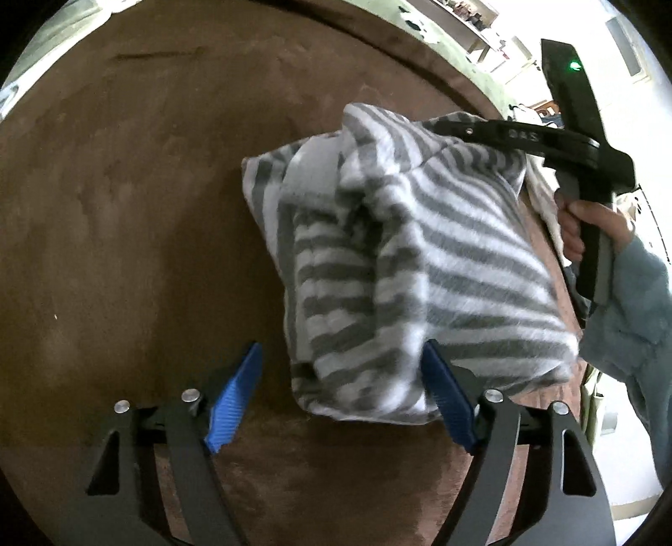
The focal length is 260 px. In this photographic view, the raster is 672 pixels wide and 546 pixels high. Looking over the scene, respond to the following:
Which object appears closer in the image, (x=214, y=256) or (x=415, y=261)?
(x=415, y=261)

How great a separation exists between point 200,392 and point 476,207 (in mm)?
168

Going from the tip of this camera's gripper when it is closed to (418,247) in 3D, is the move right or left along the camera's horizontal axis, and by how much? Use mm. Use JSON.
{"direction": "right", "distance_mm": 35}

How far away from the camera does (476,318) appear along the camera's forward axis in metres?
0.118

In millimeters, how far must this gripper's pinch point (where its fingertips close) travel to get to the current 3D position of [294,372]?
29

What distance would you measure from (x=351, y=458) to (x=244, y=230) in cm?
16.1

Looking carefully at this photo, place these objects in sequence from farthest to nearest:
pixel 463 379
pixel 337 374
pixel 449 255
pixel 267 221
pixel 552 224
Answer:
pixel 552 224
pixel 267 221
pixel 449 255
pixel 337 374
pixel 463 379

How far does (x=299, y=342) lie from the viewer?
125 mm

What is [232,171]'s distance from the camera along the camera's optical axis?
16.3cm

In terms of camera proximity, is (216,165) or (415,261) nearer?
(415,261)

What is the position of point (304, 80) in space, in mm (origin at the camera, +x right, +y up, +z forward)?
(-39, 231, 237)

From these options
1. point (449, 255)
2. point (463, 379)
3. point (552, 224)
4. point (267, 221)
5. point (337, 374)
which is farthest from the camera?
point (552, 224)

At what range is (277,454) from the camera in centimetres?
11.6

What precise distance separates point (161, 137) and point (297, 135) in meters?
0.119

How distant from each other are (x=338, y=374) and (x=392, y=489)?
5.04 inches

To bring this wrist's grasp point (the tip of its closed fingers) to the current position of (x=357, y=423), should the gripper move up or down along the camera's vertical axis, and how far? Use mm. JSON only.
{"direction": "down", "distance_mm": 57}

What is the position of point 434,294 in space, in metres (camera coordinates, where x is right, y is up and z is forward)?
(0.045, -0.008, 0.115)

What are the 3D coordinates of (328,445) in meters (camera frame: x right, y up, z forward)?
(-0.006, -0.101, 0.132)

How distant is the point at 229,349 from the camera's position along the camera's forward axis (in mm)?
129

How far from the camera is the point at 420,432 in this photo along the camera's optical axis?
0.165 m

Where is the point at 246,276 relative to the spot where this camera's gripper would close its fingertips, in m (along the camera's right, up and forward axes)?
(-0.054, 0.036, 0.017)

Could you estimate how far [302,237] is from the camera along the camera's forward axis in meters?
0.135

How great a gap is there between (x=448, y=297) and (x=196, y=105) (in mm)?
240

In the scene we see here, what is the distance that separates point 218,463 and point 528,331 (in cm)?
18.3

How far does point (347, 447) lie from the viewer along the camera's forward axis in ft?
0.449

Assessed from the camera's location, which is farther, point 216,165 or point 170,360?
point 216,165

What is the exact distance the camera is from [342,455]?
0.133 meters
